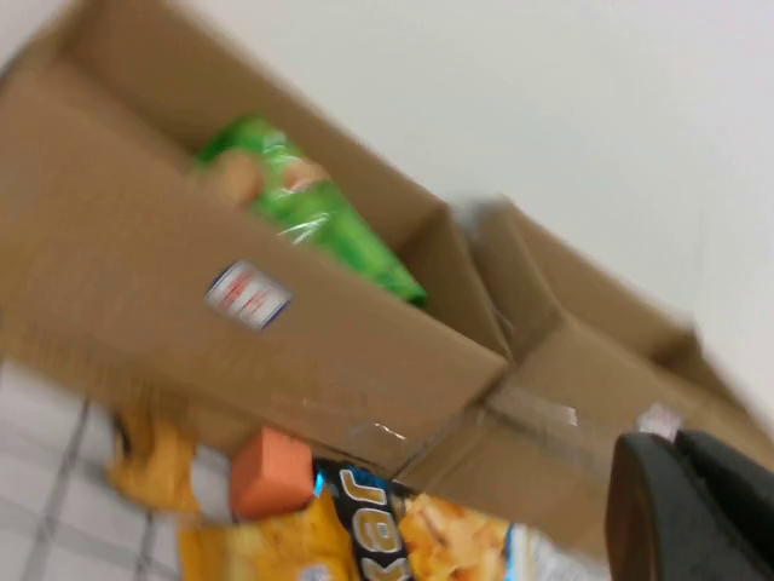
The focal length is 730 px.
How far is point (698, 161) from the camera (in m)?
0.62
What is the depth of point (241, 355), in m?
0.41
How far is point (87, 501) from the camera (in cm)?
36.4
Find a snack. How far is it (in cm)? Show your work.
Pixel: (259, 172)
Edges: (212, 141), (401, 264)
Size in the image = sqrt((401 - 212)**2 + (264 - 141)**2) = 225 px
Real size ~ 15.4 cm
Distance = focal length * real size / size in the image = 730 * 15.4 / 225 = 50.0 cm
